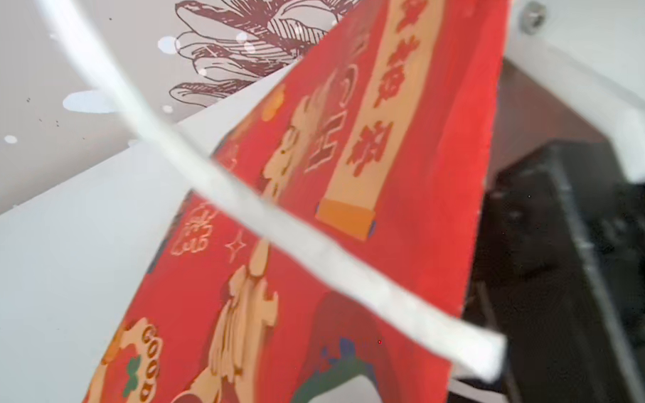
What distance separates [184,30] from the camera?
49.7cm

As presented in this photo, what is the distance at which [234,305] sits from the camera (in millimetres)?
157

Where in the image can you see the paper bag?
(296, 256)

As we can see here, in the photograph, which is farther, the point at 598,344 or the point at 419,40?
the point at 419,40

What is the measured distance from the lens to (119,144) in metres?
0.559

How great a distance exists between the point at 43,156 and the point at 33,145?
1.5 centimetres

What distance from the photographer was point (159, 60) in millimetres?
511

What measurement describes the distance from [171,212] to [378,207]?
0.395 m

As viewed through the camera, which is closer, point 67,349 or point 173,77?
point 67,349

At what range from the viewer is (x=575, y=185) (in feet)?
0.271

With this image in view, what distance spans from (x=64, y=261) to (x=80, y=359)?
0.346 feet

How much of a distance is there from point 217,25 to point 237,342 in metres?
0.413

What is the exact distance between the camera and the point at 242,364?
0.139 metres

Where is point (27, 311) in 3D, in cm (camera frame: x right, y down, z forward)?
(-26.4, 9.6, 47.3)

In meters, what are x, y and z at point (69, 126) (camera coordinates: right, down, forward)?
(-0.253, -0.070, 0.534)

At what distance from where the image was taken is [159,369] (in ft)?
0.619

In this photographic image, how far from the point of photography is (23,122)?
0.521 m

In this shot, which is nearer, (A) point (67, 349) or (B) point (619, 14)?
(B) point (619, 14)
